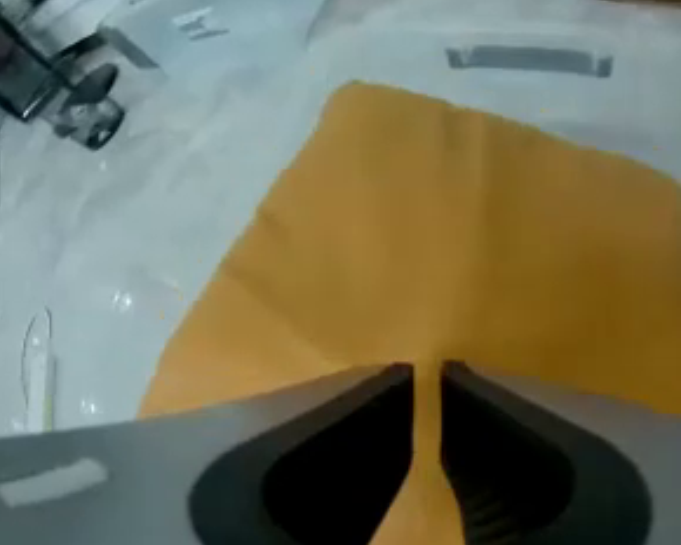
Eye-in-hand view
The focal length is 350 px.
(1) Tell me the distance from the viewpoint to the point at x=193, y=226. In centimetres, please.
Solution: 76.1 centimetres
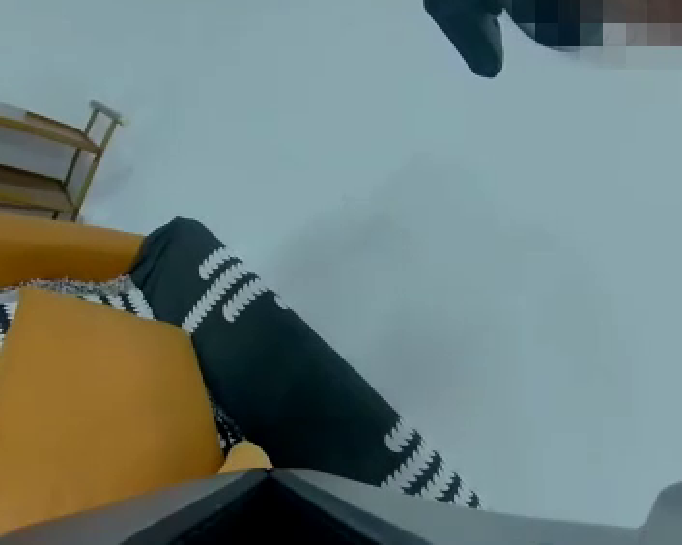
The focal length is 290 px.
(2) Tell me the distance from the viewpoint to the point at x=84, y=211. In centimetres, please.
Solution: 90.1 centimetres
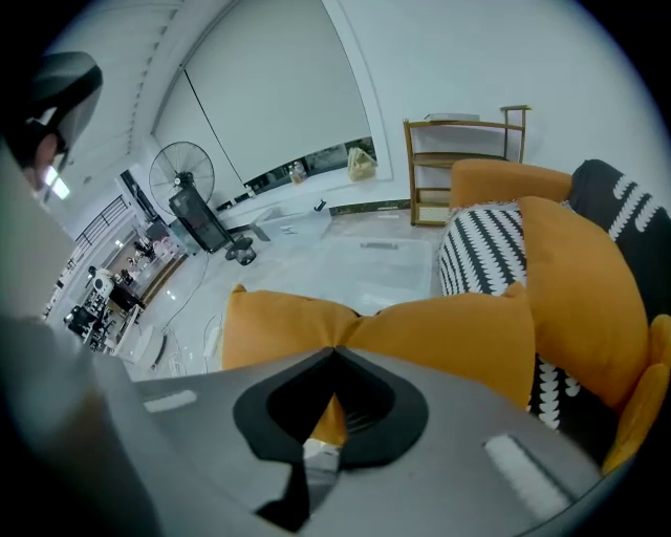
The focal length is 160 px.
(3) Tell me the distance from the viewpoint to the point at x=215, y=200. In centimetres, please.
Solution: 225.3 centimetres
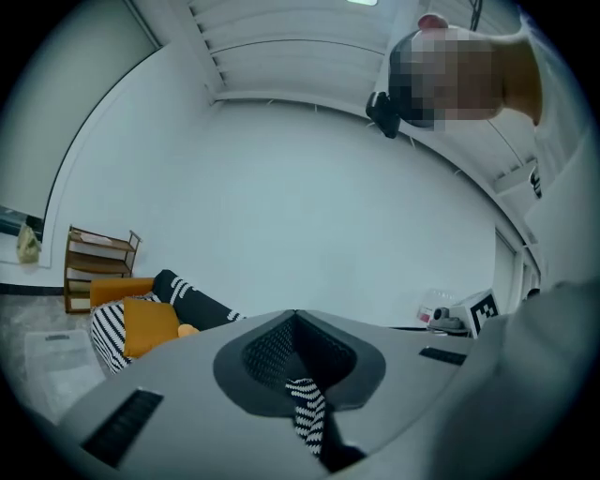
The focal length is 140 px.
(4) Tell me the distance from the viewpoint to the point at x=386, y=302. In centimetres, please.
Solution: 89.0 centimetres
